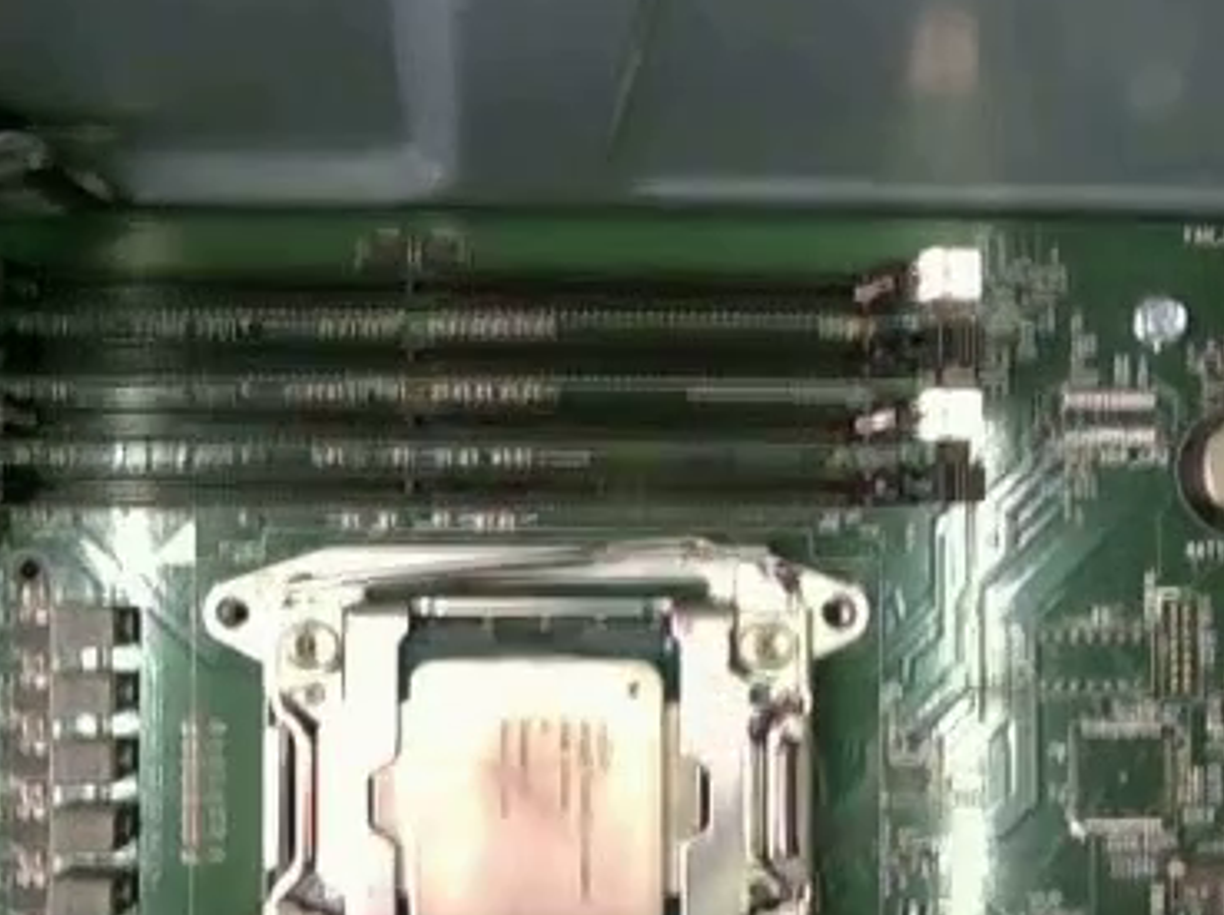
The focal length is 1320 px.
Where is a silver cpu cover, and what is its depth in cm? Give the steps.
Location: (542, 744)
Endpoints: (263, 790), (807, 790)
Span in pixels = 807 - 263 = 544 px
True span ~ 8.2 cm
Distance from the camera = focal length * true span / span in pixels = 1320 * 8.2 / 544 = 19.9 cm
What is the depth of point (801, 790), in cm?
20.0
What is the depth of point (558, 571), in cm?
20.3
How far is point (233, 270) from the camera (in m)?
0.204
